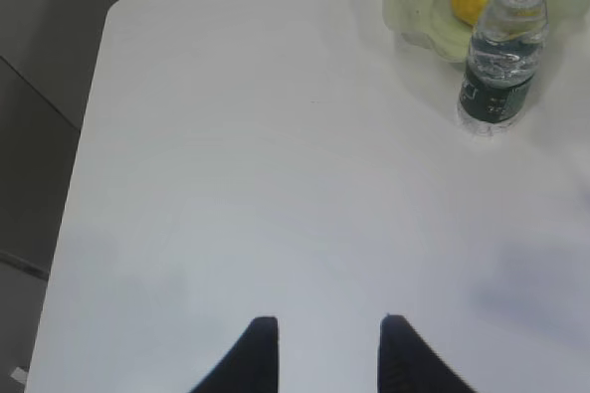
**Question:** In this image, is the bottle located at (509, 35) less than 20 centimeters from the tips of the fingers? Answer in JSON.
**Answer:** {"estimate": false}

